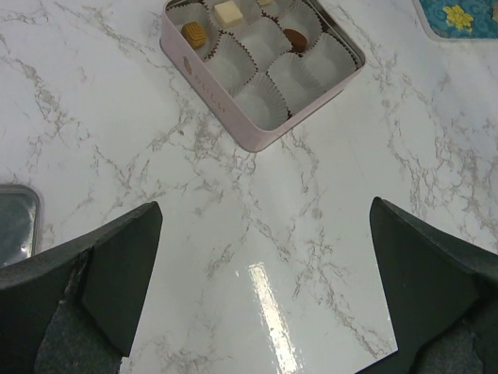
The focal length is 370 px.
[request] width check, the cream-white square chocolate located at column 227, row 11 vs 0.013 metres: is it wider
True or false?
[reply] True.
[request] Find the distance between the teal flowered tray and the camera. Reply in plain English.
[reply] From the viewpoint of this photo, the teal flowered tray is 0.615 metres away.
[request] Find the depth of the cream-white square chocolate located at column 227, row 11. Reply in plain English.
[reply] The distance between the lens and the cream-white square chocolate located at column 227, row 11 is 0.444 metres.
